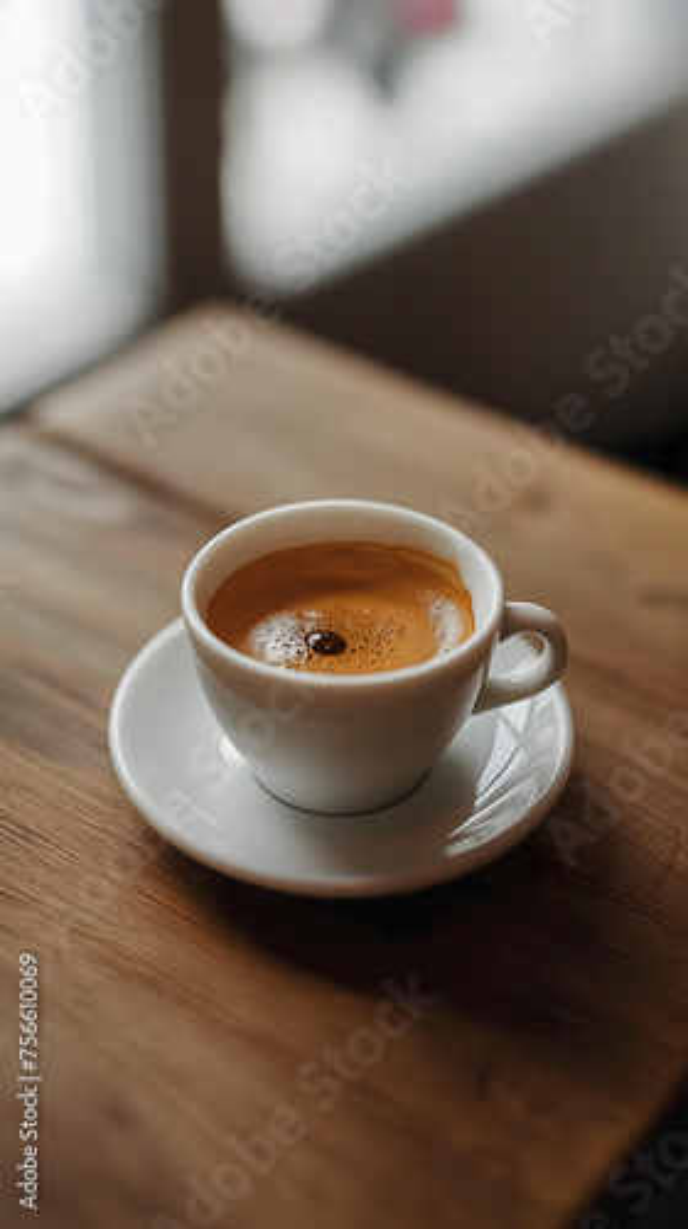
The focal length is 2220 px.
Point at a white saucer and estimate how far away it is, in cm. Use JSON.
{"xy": [332, 846], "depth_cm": 57.2}
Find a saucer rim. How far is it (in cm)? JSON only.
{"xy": [340, 883], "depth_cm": 55.8}
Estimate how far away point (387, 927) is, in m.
0.566
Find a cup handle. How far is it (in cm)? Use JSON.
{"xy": [531, 669], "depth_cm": 60.0}
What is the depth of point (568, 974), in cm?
55.7
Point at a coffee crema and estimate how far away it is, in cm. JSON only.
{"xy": [342, 608], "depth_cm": 59.9}
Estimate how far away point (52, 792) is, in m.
0.607
